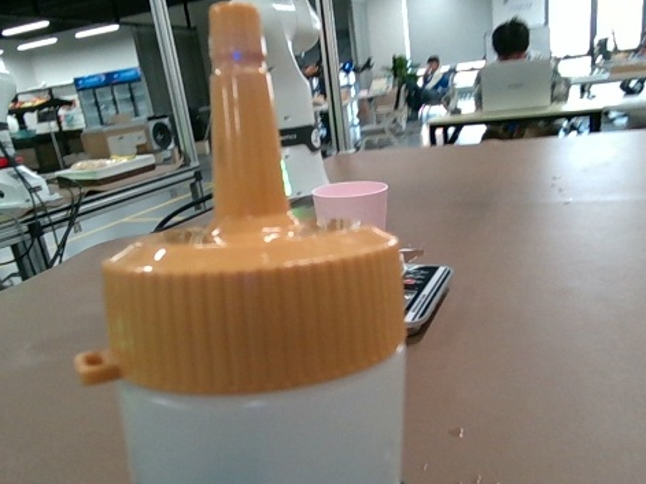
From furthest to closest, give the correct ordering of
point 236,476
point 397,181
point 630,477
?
1. point 397,181
2. point 630,477
3. point 236,476

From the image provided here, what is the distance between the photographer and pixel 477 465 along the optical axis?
305mm

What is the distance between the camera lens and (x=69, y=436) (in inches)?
15.42

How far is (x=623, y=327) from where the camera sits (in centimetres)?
44.0

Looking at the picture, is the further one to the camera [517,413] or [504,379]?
[504,379]

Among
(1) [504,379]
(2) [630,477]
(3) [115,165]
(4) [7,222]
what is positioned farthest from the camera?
(3) [115,165]

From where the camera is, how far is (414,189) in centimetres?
107.6

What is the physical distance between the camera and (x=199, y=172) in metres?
2.12

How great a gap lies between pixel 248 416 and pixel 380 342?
24 mm

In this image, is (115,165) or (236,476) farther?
(115,165)

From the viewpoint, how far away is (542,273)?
0.57 m

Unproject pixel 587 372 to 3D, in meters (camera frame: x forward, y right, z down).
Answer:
(0.382, 0.197, 0.097)

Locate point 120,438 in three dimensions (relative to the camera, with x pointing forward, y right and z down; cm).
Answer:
(38.2, -14.7, 14.2)

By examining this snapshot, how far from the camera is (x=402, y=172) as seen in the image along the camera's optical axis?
1.29 metres

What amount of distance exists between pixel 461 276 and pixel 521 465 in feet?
1.03

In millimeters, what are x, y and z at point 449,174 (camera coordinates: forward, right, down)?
(1174, 280, -148)

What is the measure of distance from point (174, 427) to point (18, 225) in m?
1.57

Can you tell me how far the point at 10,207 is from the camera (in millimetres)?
1541

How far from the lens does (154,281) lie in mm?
78

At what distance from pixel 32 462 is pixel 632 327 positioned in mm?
479

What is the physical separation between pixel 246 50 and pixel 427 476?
277 millimetres

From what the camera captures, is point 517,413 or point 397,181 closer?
point 517,413

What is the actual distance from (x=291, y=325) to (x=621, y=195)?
35.85 inches
